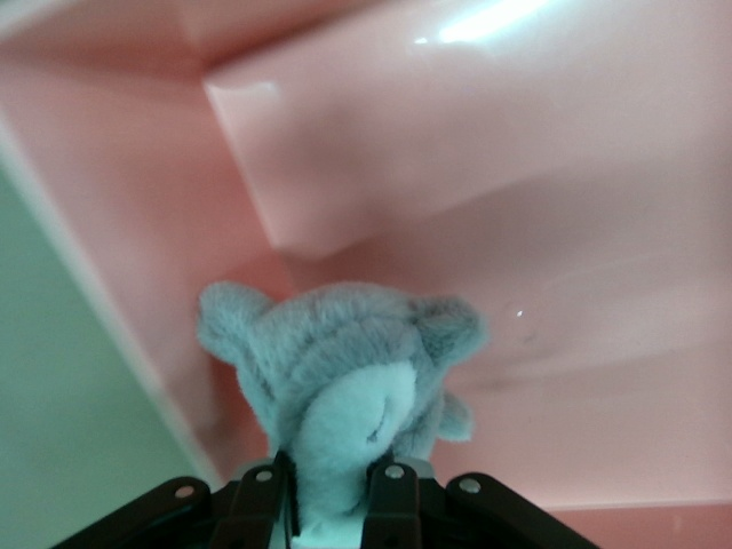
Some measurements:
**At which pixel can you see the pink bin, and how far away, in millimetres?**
x=549, y=229, 201 millimeters

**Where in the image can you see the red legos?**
Not found

